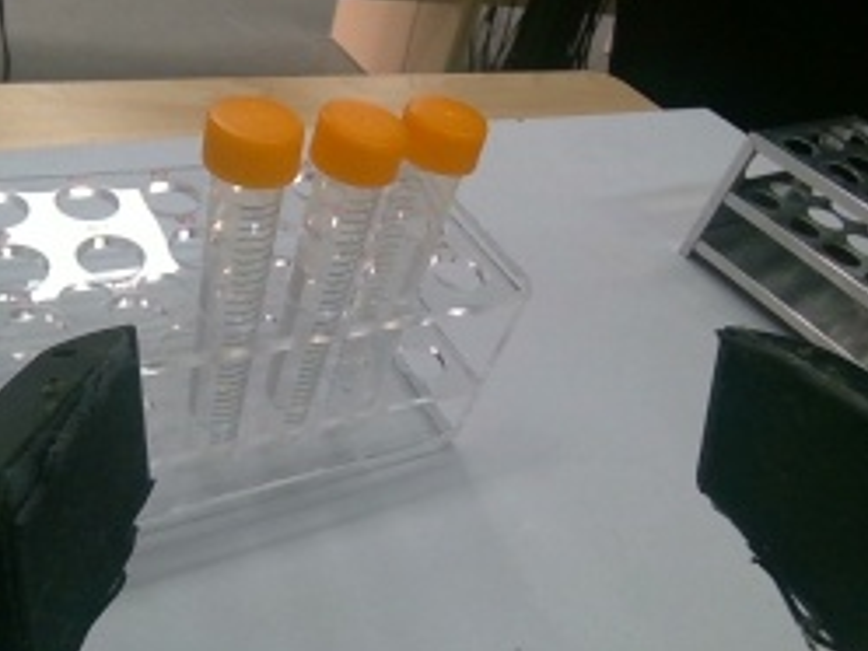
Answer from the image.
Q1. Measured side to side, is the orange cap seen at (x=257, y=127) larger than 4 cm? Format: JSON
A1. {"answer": false}

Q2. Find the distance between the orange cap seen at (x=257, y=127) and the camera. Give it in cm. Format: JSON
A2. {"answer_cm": 15.6}

